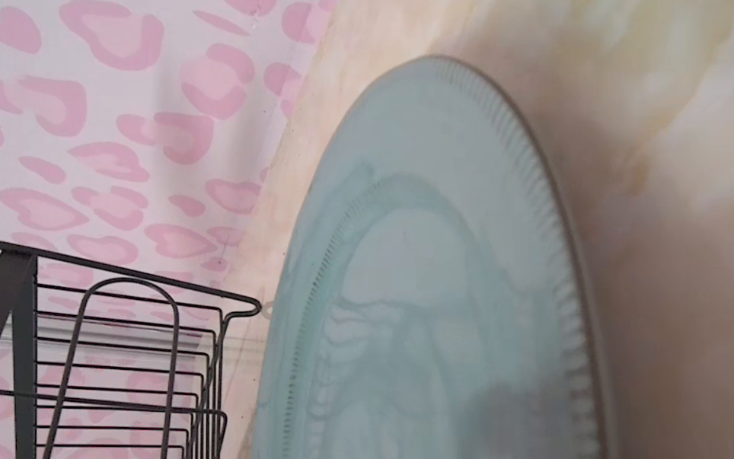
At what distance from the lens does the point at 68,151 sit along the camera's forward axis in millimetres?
525

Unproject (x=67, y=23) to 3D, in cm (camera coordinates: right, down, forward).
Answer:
(-20.6, -13.0, 41.8)

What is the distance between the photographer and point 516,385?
90mm

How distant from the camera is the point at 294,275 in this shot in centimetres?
21.8

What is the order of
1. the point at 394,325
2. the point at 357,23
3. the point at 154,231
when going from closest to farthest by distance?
1. the point at 394,325
2. the point at 357,23
3. the point at 154,231

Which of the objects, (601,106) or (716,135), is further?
(601,106)

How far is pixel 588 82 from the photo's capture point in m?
0.113

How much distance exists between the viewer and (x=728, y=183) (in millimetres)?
76

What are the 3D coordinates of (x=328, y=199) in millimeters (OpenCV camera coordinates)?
(-12, -9, 192)

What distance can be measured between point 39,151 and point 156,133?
0.369 feet

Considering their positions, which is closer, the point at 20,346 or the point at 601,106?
the point at 601,106

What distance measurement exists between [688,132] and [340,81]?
0.772 ft

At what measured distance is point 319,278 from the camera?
0.648 ft

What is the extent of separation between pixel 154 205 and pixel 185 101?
0.160 metres

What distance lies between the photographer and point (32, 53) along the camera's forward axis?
0.441 m

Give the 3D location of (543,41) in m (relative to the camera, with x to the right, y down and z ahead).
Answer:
(0.046, -0.044, 0.133)

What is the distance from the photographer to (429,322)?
0.129 meters

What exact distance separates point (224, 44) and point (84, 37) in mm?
98

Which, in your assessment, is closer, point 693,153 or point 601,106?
point 693,153

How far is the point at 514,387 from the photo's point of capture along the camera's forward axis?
0.297 ft

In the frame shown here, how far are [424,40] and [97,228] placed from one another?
537mm

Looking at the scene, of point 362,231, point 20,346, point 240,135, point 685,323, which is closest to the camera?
point 685,323

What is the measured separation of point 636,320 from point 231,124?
0.447 m
